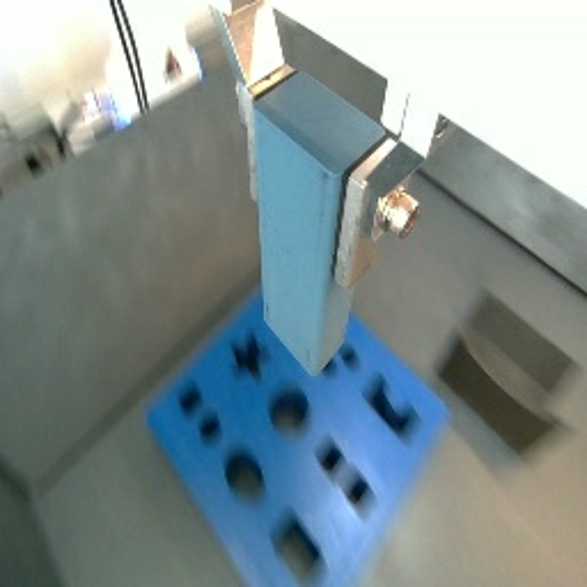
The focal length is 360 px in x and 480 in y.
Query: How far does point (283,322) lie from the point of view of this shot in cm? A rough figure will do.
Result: 19
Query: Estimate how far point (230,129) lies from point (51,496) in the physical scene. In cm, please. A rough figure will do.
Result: 38
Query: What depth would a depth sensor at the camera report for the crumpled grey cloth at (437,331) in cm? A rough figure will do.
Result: not in the image
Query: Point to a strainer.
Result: not visible
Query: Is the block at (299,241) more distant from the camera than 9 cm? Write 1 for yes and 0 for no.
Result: 1
